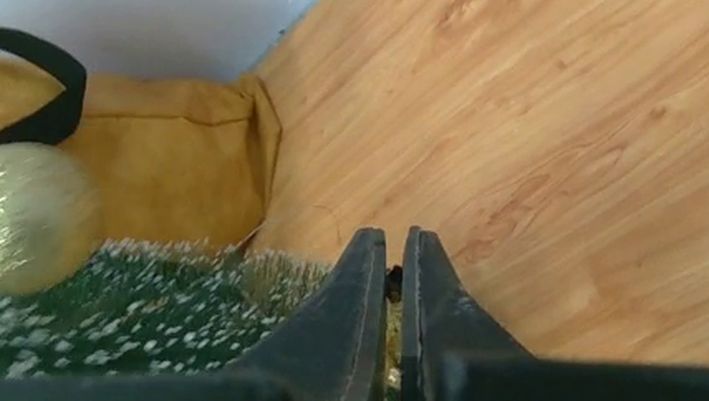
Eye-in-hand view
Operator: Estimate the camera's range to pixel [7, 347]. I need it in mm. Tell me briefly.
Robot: Maybe 204 mm.
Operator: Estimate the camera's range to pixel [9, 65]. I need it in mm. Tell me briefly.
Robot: Maybe 611 mm.
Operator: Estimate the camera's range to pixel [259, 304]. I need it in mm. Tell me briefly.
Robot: Maybe 281 mm.
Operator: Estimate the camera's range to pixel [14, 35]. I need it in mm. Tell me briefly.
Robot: Maybe 608 mm.
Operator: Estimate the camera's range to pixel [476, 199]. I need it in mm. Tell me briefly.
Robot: Maybe 501 mm.
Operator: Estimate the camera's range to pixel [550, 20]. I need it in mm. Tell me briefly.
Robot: Maybe 485 mm.
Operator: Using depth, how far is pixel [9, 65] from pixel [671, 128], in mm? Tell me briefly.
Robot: 526 mm
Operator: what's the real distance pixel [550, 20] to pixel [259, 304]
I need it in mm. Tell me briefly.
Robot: About 315 mm.
